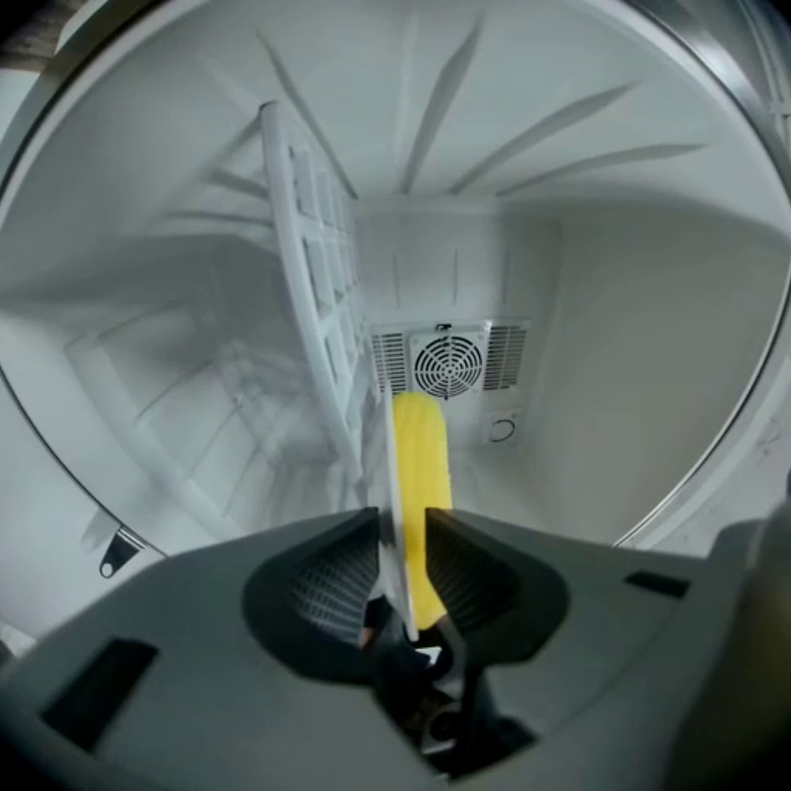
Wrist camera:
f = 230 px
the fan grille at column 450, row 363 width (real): 3 in
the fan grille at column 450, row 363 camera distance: 10 in
